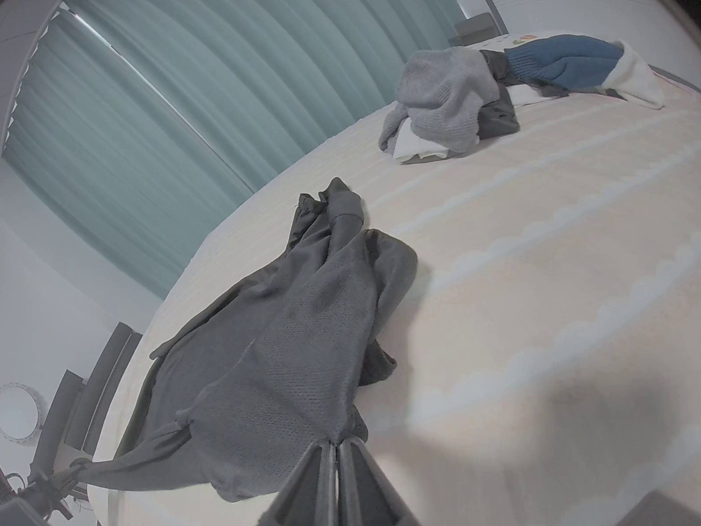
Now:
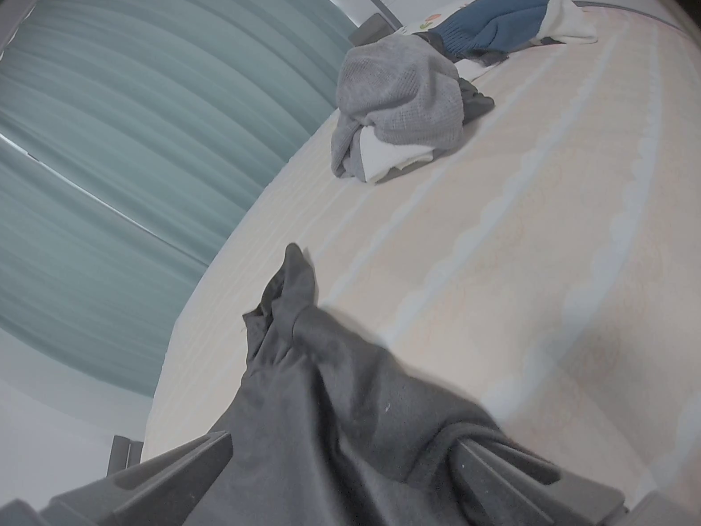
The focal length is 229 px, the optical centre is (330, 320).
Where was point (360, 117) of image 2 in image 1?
[407, 108]
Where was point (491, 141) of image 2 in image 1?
[491, 155]
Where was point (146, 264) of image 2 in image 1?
[197, 175]
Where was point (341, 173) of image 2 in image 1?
[384, 148]
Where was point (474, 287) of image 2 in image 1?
[413, 240]
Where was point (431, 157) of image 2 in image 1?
[445, 155]
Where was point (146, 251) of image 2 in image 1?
[200, 164]
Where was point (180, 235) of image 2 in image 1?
[236, 158]
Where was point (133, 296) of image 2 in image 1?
[176, 201]
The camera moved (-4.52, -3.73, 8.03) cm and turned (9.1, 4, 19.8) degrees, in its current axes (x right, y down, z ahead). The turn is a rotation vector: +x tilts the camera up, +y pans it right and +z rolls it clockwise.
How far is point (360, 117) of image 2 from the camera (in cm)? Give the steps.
Match in image 1: (407, 108)
Lens distortion: too large to triangulate
Depth: about 22.0 cm
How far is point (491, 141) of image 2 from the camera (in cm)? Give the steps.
Match in image 1: (491, 155)
Lens distortion: too large to triangulate
Depth: about 14.1 cm
